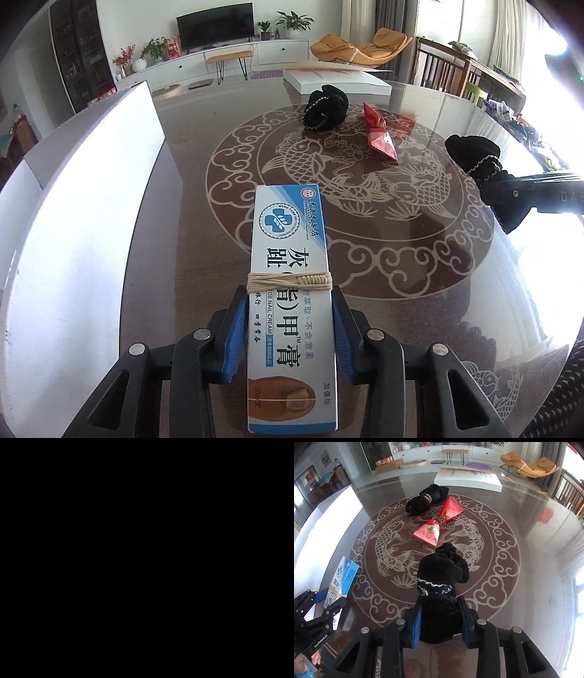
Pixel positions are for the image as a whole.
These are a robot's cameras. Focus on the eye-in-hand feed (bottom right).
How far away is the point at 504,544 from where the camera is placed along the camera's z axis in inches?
7.81

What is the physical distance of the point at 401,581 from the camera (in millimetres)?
184

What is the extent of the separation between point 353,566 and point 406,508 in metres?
0.164

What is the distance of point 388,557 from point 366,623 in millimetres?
128

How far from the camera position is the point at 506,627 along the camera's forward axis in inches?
5.22

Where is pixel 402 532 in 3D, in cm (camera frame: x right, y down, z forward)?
(-7.6, -5.8, 23.7)

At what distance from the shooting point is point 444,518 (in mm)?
219

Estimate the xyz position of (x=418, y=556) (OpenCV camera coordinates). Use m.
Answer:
(-0.036, -0.007, 0.204)

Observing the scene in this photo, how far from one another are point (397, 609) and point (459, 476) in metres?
0.384

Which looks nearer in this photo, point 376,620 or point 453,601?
point 453,601

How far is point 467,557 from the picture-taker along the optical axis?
0.634ft

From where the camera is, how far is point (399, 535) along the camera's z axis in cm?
23.2

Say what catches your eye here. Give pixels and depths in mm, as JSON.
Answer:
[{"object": "black pouch", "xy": [441, 590], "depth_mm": 113}]

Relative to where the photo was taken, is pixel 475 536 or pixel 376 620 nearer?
pixel 376 620

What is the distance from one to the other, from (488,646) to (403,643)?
0.168 ft

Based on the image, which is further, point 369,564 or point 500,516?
point 500,516

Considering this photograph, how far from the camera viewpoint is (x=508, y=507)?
0.827 feet

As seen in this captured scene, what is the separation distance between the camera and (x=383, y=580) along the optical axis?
0.188 metres
